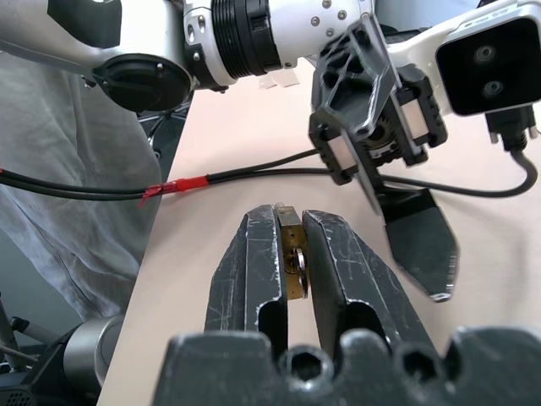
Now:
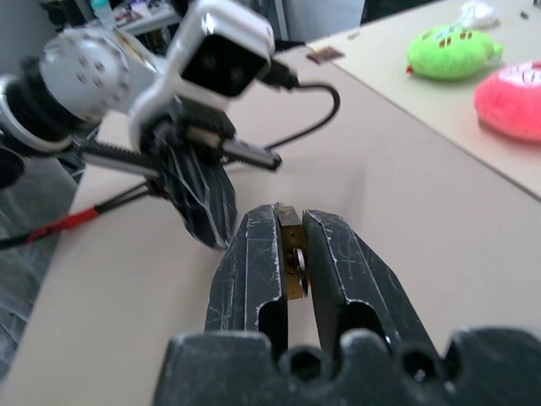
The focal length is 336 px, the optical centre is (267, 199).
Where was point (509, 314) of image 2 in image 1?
out of view
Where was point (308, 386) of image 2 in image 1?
on the gripper
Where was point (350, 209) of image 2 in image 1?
[492, 257]
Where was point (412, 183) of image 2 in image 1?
out of view
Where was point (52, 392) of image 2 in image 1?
hidden
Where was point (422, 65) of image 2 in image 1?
out of view
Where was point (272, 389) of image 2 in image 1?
on the gripper
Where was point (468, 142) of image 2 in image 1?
out of view
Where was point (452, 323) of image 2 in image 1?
out of view
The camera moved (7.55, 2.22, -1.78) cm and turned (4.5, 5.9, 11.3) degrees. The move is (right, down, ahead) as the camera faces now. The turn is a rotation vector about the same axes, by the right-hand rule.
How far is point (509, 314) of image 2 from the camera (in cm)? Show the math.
Match in image 1: out of view, so can't triangulate
Estimated depth ≈ 17.6 cm
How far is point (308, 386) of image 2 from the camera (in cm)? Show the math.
Match in image 1: it moves with the camera, so can't triangulate
Estimated depth ≈ 4.4 cm
